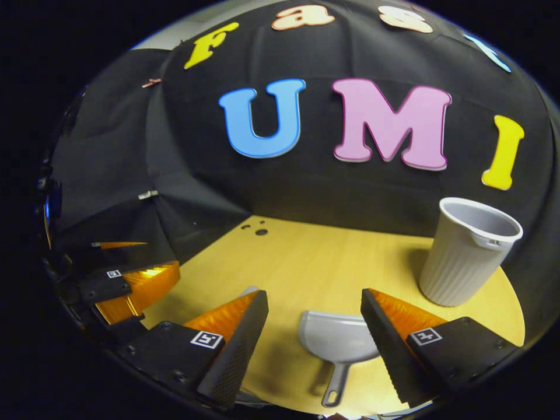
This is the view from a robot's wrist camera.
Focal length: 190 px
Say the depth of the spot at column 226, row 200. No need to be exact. I'd say 78 cm.
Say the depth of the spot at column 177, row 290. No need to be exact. I'd say 43 cm.
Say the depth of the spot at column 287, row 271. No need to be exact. I'd say 49 cm.
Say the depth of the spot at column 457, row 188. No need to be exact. I'd say 36 cm.
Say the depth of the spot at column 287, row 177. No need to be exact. I'd say 60 cm.
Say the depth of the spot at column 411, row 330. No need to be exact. I'd say 6 cm.
